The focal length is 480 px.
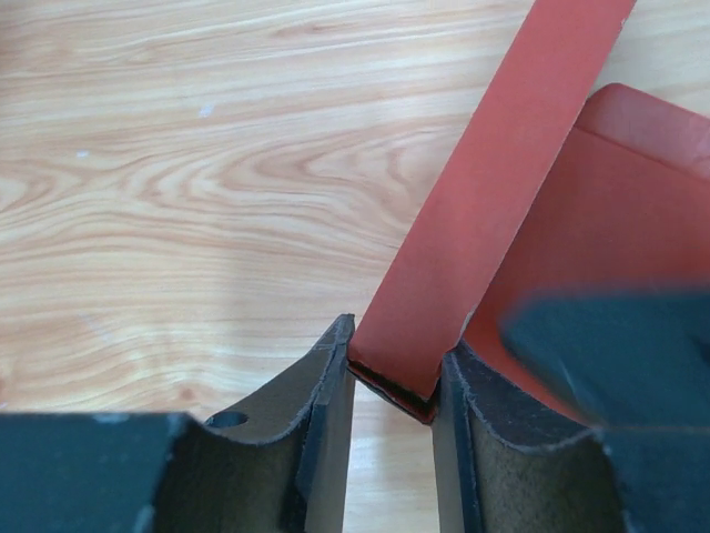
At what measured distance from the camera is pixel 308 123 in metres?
0.22

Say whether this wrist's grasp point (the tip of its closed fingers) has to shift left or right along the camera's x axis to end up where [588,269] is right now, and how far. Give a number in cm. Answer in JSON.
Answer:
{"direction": "right", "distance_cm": 7.8}

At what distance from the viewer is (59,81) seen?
0.827 ft

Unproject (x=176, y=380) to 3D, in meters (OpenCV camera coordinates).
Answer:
(-0.075, 0.048, 0.210)

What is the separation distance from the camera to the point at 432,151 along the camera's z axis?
204 mm

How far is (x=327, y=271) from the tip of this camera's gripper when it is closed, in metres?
0.06

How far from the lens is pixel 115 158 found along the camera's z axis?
0.777 ft

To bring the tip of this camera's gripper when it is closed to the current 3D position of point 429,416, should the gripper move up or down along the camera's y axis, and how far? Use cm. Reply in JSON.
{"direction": "down", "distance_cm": 1.8}

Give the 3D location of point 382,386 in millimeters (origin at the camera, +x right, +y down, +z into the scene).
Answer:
(7, 29, 115)

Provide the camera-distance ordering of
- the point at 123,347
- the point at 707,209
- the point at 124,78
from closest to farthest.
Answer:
the point at 707,209, the point at 123,347, the point at 124,78

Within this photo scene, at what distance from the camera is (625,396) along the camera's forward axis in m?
0.17

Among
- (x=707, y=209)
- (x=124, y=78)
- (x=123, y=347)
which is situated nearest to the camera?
(x=707, y=209)

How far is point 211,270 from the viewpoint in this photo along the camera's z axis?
0.22 meters

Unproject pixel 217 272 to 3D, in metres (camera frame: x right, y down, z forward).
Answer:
(-0.059, 0.003, 0.215)

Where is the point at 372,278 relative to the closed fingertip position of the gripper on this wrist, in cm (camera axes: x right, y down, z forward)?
(-0.5, -1.4, 5.1)

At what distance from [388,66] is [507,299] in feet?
0.38

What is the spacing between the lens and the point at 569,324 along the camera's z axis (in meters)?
0.17

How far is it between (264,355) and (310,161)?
8.6 centimetres

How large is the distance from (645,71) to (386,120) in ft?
0.36

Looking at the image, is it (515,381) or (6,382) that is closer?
(515,381)

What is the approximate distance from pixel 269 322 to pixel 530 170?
12.8 centimetres

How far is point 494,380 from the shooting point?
0.09m

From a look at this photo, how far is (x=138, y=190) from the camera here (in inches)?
9.10

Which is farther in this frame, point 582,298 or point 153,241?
point 153,241

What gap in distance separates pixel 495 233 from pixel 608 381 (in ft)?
0.31

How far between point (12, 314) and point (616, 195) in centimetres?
26.9
